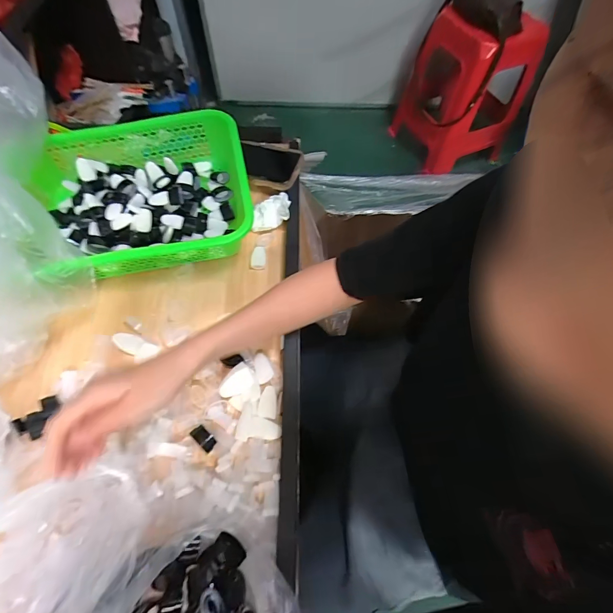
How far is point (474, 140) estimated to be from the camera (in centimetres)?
147.2

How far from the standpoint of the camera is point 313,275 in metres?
0.42

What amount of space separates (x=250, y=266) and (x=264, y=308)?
18.0 cm

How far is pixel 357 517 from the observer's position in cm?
45.1

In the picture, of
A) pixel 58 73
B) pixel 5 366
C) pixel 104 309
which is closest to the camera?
pixel 5 366

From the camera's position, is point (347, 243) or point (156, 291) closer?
point (156, 291)

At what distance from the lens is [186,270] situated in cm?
53.9

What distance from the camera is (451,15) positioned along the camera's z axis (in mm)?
1181

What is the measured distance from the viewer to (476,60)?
4.138ft

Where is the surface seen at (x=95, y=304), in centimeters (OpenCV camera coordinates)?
(-30.6, -0.3, 50.4)

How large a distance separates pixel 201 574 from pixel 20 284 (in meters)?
0.37

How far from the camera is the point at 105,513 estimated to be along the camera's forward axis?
1.197 ft

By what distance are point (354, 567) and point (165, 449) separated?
0.934 ft

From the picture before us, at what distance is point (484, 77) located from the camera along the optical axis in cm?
122.1

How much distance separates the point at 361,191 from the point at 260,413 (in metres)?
0.53

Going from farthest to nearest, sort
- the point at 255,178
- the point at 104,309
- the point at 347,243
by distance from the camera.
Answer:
1. the point at 347,243
2. the point at 255,178
3. the point at 104,309

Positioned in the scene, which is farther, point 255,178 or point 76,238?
point 255,178

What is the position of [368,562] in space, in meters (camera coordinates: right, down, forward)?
(0.079, 0.329, 0.447)

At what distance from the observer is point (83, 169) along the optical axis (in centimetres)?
54.7

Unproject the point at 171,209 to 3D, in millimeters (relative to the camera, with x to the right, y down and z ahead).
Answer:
(-214, -153, 552)

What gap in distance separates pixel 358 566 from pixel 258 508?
17.2 cm

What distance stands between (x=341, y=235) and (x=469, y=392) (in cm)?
45.1

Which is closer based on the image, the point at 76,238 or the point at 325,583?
the point at 325,583
